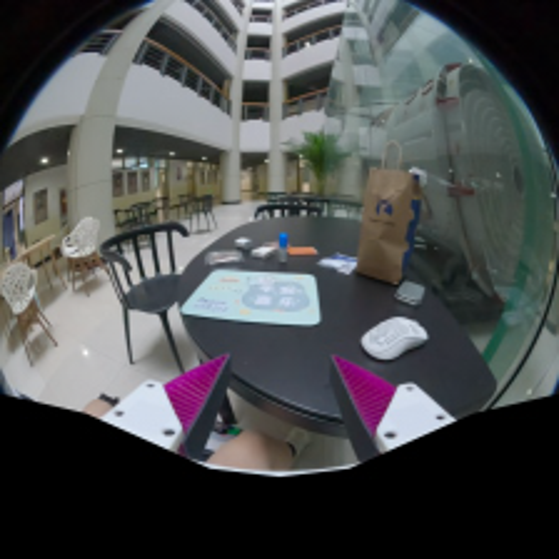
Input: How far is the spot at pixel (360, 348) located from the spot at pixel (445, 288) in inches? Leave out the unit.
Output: 63.6
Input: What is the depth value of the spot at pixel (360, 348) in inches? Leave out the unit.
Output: 12.0
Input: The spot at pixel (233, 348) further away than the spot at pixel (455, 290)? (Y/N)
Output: N
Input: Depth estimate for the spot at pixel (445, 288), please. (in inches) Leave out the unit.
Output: 54.2
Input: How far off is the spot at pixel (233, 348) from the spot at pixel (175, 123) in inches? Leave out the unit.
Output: 207.8
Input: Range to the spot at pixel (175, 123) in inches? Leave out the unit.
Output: 137.4
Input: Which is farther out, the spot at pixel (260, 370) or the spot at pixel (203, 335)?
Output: spot at pixel (203, 335)
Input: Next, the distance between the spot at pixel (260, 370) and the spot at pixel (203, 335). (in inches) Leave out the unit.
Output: 4.7
